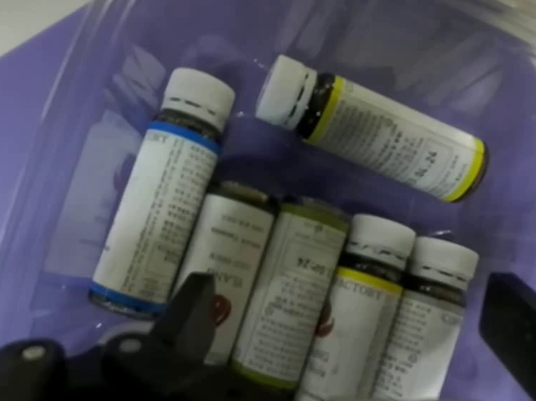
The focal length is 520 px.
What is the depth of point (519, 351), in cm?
13.1
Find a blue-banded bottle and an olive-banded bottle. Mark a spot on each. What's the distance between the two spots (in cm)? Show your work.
Blue-banded bottle: at (155, 205), depth ~ 15.6 cm
Olive-banded bottle: at (293, 298), depth ~ 15.9 cm
Difference across the image ~ 5.0 cm
Depth difference = 15.9 - 15.6 = 0.3 cm
Total distance = sqrt(difference across the image**2 + depth difference**2) = sqrt(5.0**2 + 0.3**2) = 5.0 cm
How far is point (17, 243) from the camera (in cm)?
17.2
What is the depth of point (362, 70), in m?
0.189
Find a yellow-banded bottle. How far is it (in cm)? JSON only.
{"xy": [390, 135], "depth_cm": 17.1}
